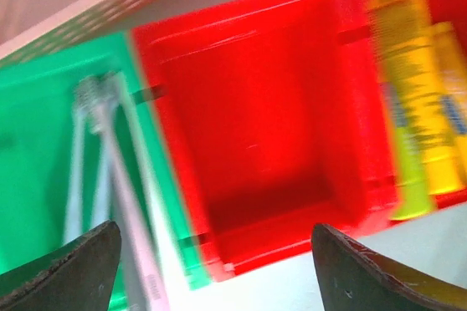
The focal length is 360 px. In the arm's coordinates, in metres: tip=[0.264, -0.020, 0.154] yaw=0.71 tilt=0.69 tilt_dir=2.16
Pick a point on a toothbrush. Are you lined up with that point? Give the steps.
Toothbrush: at (96, 93)
Spot straight below the gripper: (204, 201)
Gap right in the image: about -0.072 m
Gap up in the image: about 0.067 m
Image right, in the arm's axes = (cos(yaw), sin(yaw)) = (cos(0.71), sin(0.71)) = (0.758, 0.652)
Image up, in the arm's axes = (-sin(yaw), cos(yaw)) = (-0.652, 0.758)
Move = gap right * image right + gap up * image up = -0.072 * (0.758, 0.652) + 0.067 * (-0.652, 0.758) = (-0.098, 0.004) m
New position = tip + move = (0.264, -0.020) + (-0.098, 0.004) = (0.166, -0.016) m
Length of the move = sqrt((-0.098)^2 + 0.004^2) = 0.098 m
Lined up (within 0.02 m)? 0.098 >= 0.02, so no
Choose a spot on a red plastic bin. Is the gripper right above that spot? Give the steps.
Red plastic bin: at (259, 65)
Spot straight below the gripper: (204, 201)
Gap right in the image: about 0.046 m
Gap up in the image: about 0.089 m
Image right, in the arm's axes = (cos(yaw), sin(yaw)) = (cos(0.71), sin(0.71)) = (0.758, 0.652)
Image up, in the arm's axes = (-sin(yaw), cos(yaw)) = (-0.652, 0.758)
Move = gap right * image right + gap up * image up = 0.046 * (0.758, 0.652) + 0.089 * (-0.652, 0.758) = (-0.023, 0.097) m
New position = tip + move = (0.264, -0.020) + (-0.023, 0.097) = (0.241, 0.077) m
Length of the move = sqrt((-0.023)^2 + 0.097^2) = 0.100 m
Lined up (within 0.02 m)? 0.100 >= 0.02, so no
